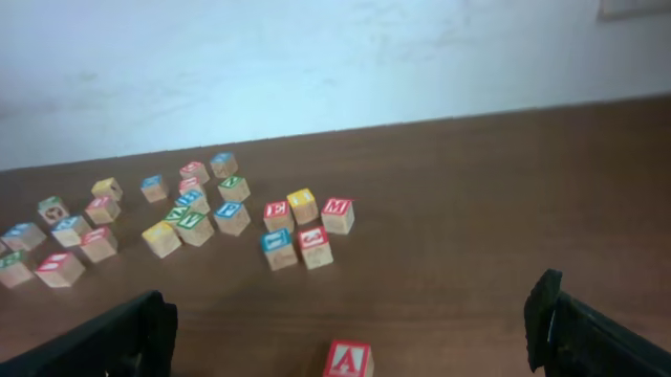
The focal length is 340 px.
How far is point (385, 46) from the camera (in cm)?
56.0
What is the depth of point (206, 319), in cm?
34.4
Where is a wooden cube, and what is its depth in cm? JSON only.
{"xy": [276, 241], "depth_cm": 37.7}
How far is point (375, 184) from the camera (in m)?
0.486
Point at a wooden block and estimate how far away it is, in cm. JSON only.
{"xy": [312, 239], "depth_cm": 37.0}
